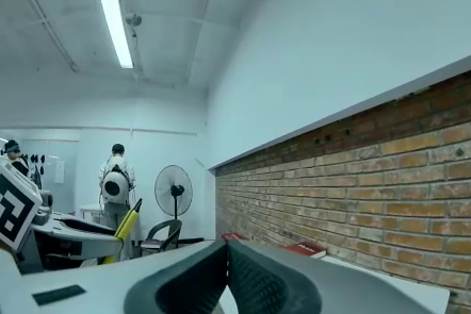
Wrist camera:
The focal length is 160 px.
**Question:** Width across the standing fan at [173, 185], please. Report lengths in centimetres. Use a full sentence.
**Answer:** In reality, the standing fan at [173, 185] is 55.7 cm wide.

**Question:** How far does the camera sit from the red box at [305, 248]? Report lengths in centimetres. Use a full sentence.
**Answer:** Measured from the camera, the red box at [305, 248] is 73.5 cm away.

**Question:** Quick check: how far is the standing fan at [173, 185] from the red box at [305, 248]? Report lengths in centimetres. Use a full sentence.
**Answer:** A string stretched from the standing fan at [173, 185] to the red box at [305, 248] would measure 201.7 cm.

